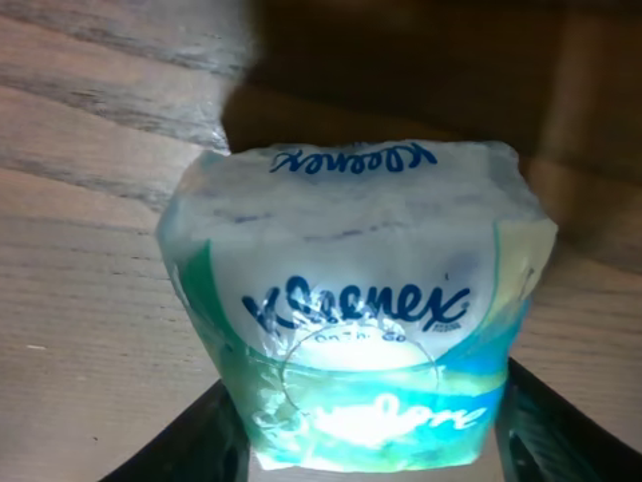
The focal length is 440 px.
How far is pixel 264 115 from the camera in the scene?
0.240ft

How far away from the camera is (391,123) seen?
2.81 inches

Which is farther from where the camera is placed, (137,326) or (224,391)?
(137,326)

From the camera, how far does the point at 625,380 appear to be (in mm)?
117

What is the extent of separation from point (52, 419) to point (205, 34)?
0.16 m

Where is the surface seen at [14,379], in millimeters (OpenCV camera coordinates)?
(-97, 44, 146)

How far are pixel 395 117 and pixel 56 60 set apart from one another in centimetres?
5.4

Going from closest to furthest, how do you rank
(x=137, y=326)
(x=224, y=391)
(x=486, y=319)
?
(x=486, y=319)
(x=224, y=391)
(x=137, y=326)

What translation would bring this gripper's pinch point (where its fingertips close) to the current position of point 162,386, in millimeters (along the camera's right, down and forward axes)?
(-58, 11, 46)

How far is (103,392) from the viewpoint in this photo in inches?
5.77

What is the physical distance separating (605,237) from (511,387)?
0.118 ft

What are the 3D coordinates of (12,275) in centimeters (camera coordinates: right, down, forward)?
(-7.3, 0.8, 10.9)

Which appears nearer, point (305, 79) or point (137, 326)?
point (305, 79)

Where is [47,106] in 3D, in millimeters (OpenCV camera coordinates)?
(-46, -23, 76)

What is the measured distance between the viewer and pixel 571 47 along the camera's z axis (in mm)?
60

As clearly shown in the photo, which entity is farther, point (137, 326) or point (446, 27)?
point (137, 326)

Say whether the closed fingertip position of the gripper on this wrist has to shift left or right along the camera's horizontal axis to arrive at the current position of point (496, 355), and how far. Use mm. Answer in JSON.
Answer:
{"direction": "right", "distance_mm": 19}

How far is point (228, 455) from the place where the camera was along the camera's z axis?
0.08 metres

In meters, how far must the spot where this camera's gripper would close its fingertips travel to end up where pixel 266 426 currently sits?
0.03

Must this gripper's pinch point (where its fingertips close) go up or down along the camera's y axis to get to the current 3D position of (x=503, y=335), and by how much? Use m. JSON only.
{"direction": "up", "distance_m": 0.021}

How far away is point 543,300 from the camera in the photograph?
0.10 meters

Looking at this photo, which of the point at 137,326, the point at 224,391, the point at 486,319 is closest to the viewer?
the point at 486,319

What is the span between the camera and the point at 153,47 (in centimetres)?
6.8

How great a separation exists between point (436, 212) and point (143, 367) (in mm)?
111

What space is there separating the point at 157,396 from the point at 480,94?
134mm

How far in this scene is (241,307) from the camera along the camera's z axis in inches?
2.38

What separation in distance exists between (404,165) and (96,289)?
0.09 metres
